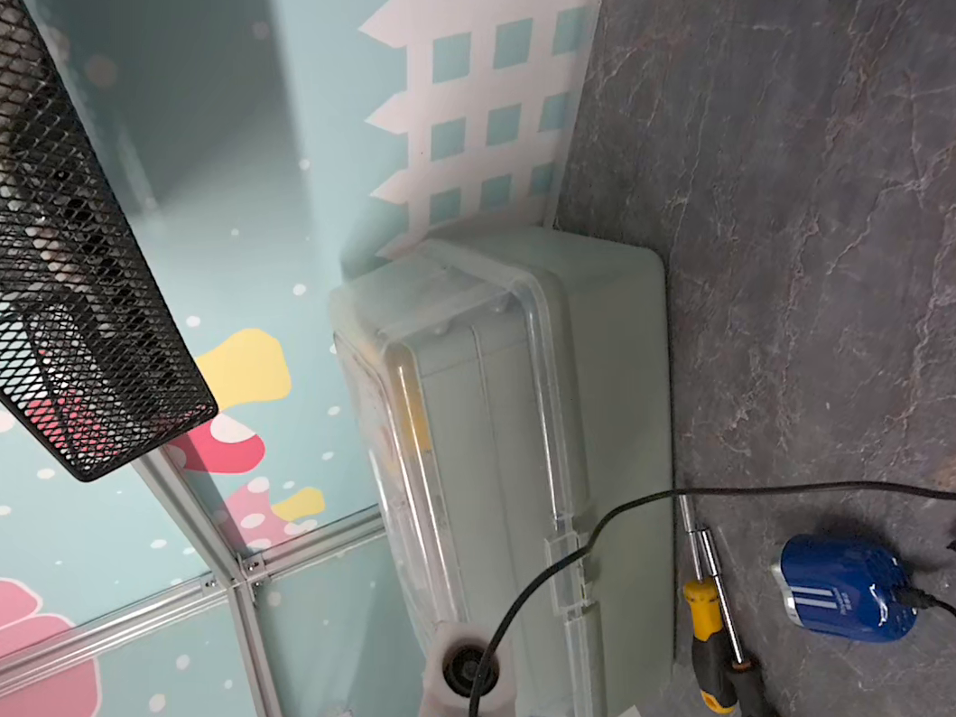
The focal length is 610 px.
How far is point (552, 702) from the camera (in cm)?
56.6
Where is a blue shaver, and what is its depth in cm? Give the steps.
Position in the image: (839, 577)
Opposite edges: (841, 636), (848, 538)
Apparent size = sqrt((848 - 841)^2 + (636 - 538)^2) = 98 px
True size ≈ 5.4 cm
Depth = focal length * true size / apparent size = 610 * 5.4 / 98 = 33.6 cm
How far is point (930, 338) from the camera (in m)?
0.28
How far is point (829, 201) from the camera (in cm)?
30.7
